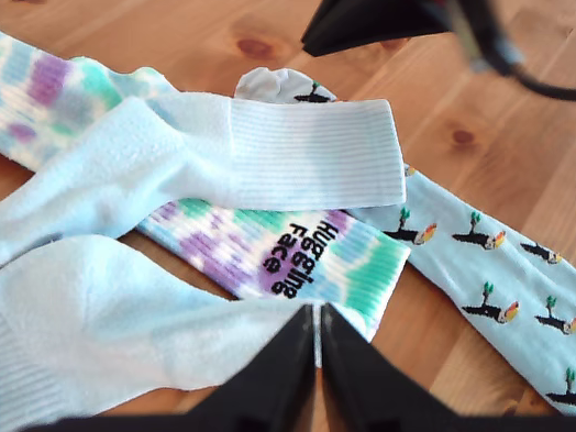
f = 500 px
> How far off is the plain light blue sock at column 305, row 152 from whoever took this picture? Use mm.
Around 283 millimeters.
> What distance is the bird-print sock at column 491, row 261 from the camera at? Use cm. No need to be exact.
Looks like 28 centimeters.
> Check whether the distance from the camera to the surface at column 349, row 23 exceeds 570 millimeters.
No
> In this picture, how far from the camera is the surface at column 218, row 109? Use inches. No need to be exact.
Around 11 inches.
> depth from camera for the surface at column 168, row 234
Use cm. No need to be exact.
Depth: 25 centimeters.
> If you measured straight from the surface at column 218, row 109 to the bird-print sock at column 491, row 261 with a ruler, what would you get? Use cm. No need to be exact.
That's roughly 18 centimeters.
